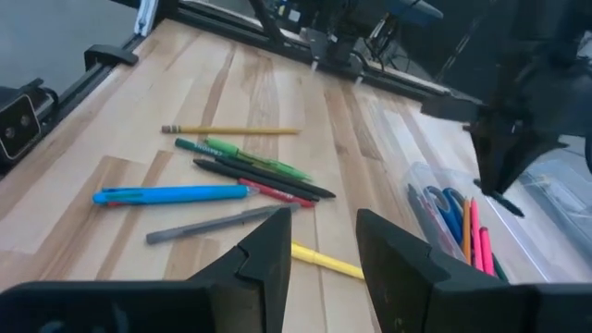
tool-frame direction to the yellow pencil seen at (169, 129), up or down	down
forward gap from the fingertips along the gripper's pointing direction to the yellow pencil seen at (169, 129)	0.245 metres
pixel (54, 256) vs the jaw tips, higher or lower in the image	lower
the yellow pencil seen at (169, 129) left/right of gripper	left
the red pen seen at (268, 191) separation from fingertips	0.220 metres
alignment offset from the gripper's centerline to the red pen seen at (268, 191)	0.043 metres left, then 0.083 metres down
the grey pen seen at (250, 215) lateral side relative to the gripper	left
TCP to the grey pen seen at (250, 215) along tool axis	0.166 metres
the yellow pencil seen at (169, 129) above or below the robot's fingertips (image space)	above
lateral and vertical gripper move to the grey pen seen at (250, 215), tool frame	0.058 metres left, then 0.095 metres down
